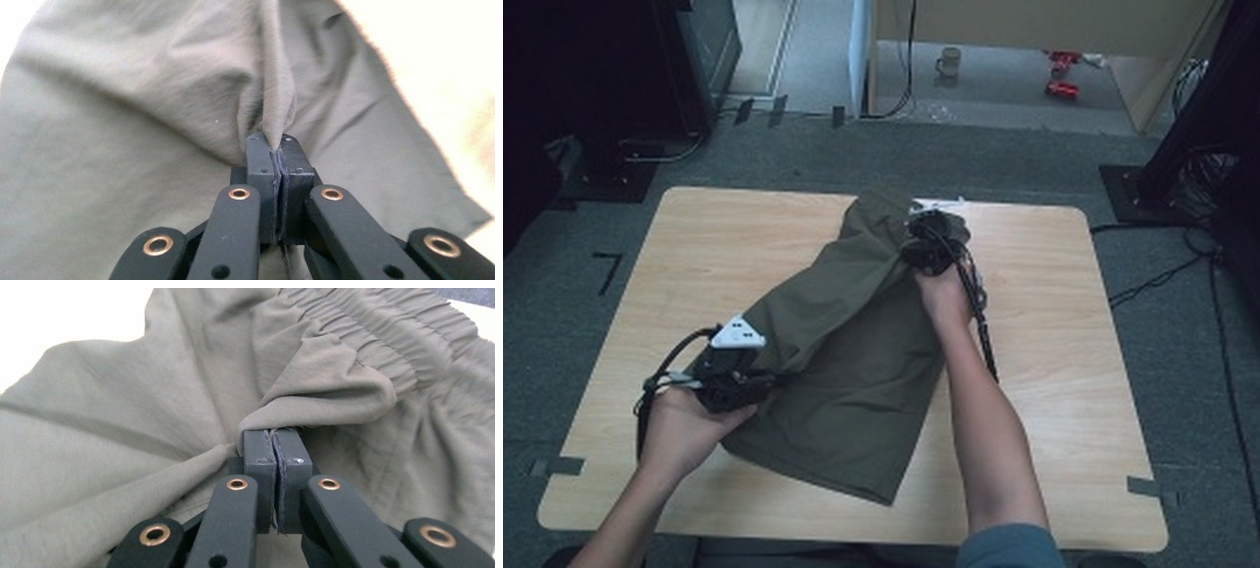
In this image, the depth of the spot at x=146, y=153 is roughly 7.0 inches.
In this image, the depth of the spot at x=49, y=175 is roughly 6.6 inches.
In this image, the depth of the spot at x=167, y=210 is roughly 6.7 inches.
